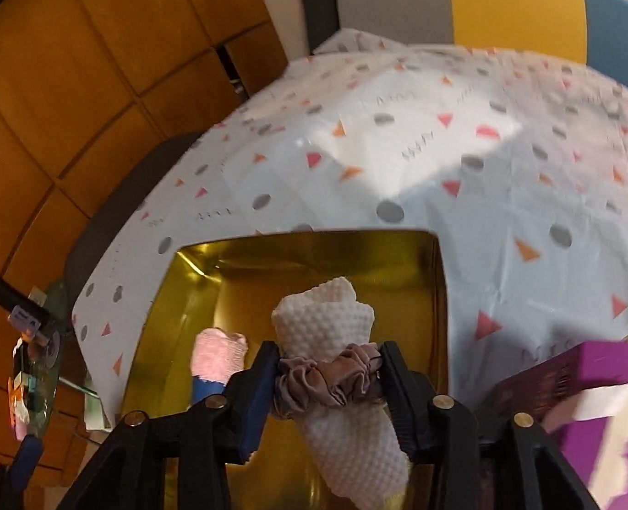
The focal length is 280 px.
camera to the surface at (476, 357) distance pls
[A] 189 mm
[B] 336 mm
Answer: [A] 189 mm
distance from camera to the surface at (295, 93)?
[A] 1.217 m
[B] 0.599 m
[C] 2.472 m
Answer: [B] 0.599 m
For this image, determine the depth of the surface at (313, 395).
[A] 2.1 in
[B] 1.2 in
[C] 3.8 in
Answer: [C] 3.8 in
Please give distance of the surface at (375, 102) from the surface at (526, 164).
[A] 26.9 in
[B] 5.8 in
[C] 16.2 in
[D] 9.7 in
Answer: [D] 9.7 in
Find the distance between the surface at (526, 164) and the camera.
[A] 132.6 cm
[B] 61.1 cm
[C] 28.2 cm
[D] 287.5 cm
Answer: [C] 28.2 cm
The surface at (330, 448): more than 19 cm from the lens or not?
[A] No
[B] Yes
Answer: [A] No
